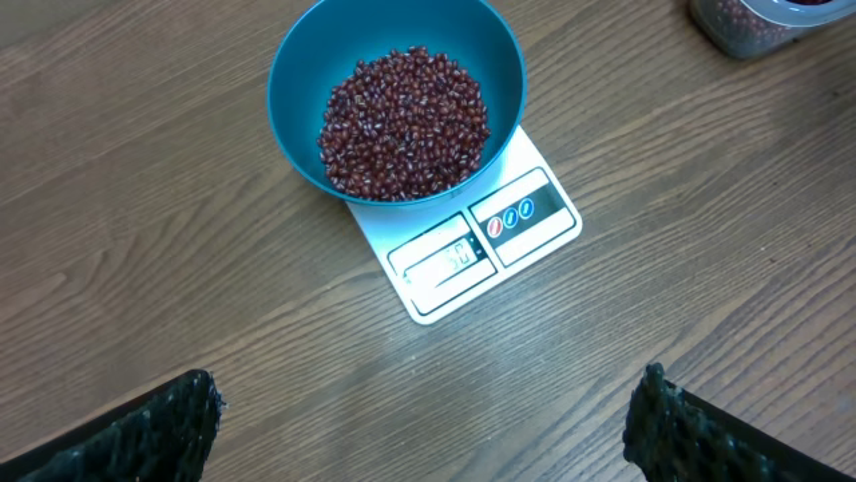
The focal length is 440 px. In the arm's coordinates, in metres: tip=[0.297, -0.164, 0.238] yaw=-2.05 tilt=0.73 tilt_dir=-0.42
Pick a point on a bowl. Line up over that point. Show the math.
Bowl: pixel (349, 31)
Where the gripper would land: (443, 374)
Error right in the image ≈ -0.069 m
Error up in the image ≈ 0.245 m
Image right, in the arm's axes = (cos(yaw), sin(yaw)) = (cos(-2.05), sin(-2.05)) = (-0.461, -0.887)
Image up, in the arm's axes = (-sin(yaw), cos(yaw)) = (0.887, -0.461)
Move = error right × image right + error up × image up = -0.069 × (-0.461, -0.887) + 0.245 × (0.887, -0.461) = (0.249, -0.052) m
Goal = tip + move = (0.297, -0.164) + (0.249, -0.052) = (0.546, -0.216) m
Length of the move = √(0.249² + (-0.052)²) = 0.254 m
Lined up before moving (within 0.02 m)? 0.254 ≥ 0.02, so no
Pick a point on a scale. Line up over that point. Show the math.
Scale: pixel (456, 245)
Where the gripper would land: (443, 374)
Error right in the image ≈ 0.010 m
Error up in the image ≈ 0.095 m
Image right, in the arm's axes = (cos(yaw), sin(yaw)) = (cos(-2.05), sin(-2.05)) = (-0.461, -0.887)
Image up, in the arm's axes = (-sin(yaw), cos(yaw)) = (0.887, -0.461)
Move = error right × image right + error up × image up = 0.010 × (-0.461, -0.887) + 0.095 × (0.887, -0.461) = (0.080, -0.053) m
Goal = tip + move = (0.297, -0.164) + (0.080, -0.053) = (0.377, -0.217) m
Length of the move = √(0.080² + (-0.053)²) = 0.096 m
Lined up before moving (within 0.02 m)? 0.096 ≥ 0.02, so no
